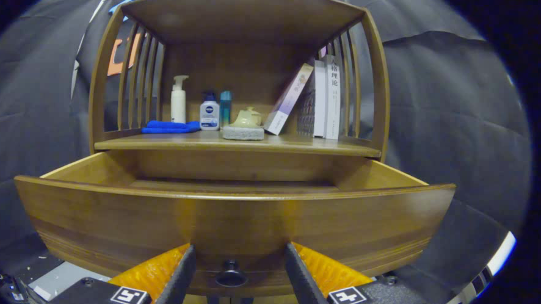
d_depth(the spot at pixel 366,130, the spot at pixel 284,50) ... 13.7 inches
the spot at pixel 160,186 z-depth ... 14.4 inches
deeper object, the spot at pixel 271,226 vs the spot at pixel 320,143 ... The spot at pixel 320,143
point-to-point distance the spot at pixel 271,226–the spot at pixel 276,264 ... 1.9 inches
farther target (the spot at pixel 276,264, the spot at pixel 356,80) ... The spot at pixel 356,80
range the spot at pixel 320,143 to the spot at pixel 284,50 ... 17.3 inches
